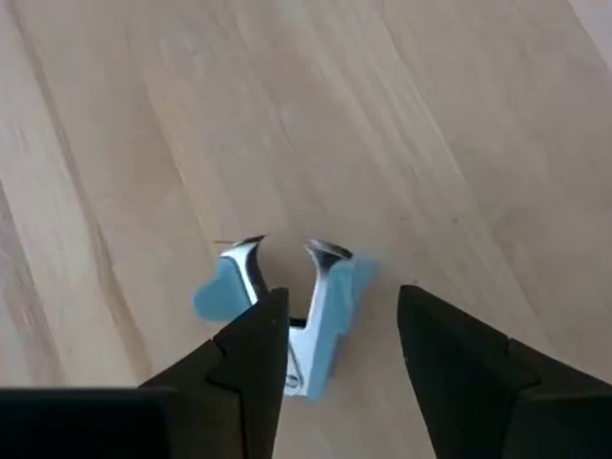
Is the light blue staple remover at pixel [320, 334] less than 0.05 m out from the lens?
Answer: nope
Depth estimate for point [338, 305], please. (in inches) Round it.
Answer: 5 in
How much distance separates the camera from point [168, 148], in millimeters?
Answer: 168 mm
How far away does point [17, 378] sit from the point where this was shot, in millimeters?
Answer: 195 mm
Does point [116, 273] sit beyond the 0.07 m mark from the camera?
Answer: yep
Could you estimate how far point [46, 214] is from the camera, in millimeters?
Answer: 190 mm
